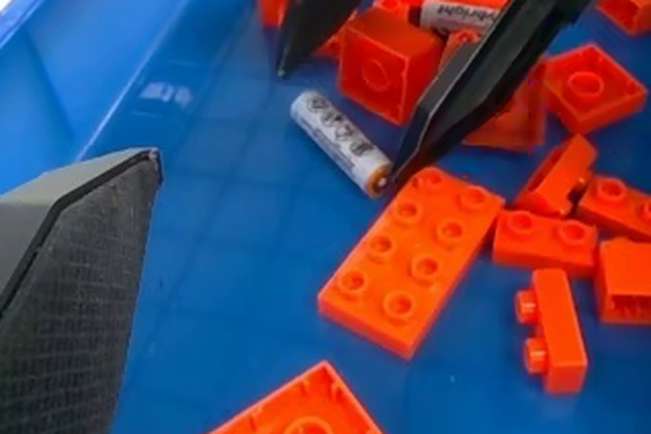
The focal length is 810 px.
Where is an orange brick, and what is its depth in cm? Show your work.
Pixel: (389, 291)
Endpoints: (370, 229), (454, 283)
Size in the image = √((454 - 370)² + (283 - 229)²) = 100 px
Real size ≈ 2.9 cm
Distance = focal length · real size / size in the image = 810 · 2.9 / 100 = 23.5 cm
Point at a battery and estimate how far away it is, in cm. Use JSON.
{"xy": [326, 123], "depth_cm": 26.8}
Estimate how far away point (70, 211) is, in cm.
7.7
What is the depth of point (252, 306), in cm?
23.0
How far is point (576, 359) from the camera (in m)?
0.201
